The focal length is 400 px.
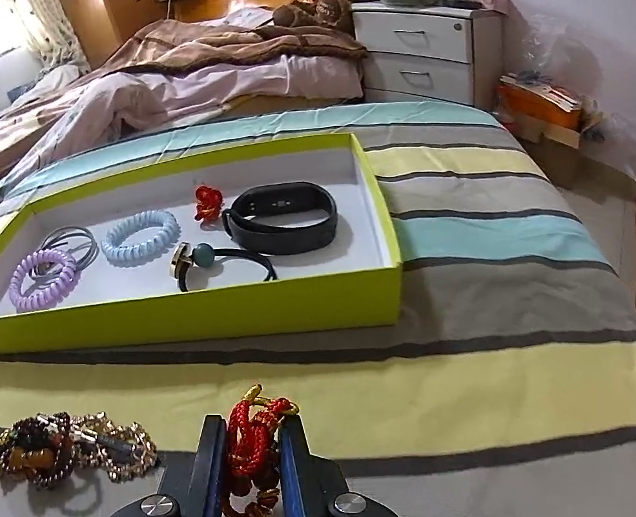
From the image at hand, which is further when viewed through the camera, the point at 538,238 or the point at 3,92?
the point at 3,92

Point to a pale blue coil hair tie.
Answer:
[142,238]

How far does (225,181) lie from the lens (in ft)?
0.941

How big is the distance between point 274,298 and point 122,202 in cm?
19.7

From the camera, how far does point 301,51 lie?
1.110 m

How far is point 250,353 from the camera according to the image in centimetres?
17.2

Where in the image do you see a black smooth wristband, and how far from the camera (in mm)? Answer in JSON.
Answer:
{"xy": [284, 215], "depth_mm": 251}

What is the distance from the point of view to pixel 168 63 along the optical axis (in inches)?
37.48

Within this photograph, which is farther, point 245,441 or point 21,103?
point 21,103

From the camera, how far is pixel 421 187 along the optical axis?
0.268 meters

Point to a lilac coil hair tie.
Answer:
[43, 280]

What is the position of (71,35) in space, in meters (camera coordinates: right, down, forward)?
(-1.597, -1.689, 2.093)

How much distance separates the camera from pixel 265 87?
100.2 cm

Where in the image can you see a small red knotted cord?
[208,202]

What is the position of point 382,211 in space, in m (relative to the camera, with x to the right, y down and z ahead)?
(0.032, -0.023, 0.193)

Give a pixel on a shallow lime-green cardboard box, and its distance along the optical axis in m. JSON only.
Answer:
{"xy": [187, 319], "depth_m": 0.167}

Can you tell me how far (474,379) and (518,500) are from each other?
2.12 inches

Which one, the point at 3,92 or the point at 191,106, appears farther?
the point at 3,92

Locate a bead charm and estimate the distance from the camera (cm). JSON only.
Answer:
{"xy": [204, 256], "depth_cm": 21.3}

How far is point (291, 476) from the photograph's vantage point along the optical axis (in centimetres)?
8.3

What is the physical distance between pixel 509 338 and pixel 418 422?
0.061 meters

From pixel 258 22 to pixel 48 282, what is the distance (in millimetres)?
1668

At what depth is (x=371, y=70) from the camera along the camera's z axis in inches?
48.59
